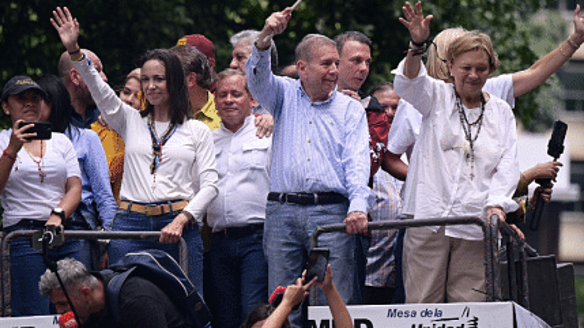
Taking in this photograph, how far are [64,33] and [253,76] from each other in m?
1.41

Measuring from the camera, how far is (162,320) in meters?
15.1

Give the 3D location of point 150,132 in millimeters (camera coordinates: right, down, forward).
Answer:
(-811, -179, 17743)

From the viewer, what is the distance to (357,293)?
55.5 feet

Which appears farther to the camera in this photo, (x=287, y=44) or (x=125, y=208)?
(x=287, y=44)

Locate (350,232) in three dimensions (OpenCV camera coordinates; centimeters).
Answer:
(30, 35, 1602)

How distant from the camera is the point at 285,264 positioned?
16.7 meters

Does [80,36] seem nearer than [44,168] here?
No

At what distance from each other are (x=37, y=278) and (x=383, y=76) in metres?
21.9

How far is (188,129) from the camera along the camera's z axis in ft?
58.3

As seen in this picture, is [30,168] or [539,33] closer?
[30,168]

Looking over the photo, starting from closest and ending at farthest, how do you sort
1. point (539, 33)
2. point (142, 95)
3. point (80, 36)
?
point (142, 95)
point (80, 36)
point (539, 33)

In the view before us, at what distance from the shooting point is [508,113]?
16524mm

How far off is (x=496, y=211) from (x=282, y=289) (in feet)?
3.79

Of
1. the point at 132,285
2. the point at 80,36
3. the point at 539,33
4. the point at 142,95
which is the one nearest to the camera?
the point at 132,285

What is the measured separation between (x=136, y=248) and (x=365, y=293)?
1.59 meters

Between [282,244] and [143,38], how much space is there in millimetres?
19646

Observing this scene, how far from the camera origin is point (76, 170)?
59.5 ft

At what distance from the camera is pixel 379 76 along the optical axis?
3869 centimetres

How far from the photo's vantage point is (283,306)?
15244mm

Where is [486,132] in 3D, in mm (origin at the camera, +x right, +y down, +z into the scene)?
(1023, -165, 16289)

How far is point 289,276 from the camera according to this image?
16.7 meters

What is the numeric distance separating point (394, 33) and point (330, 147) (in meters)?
23.1
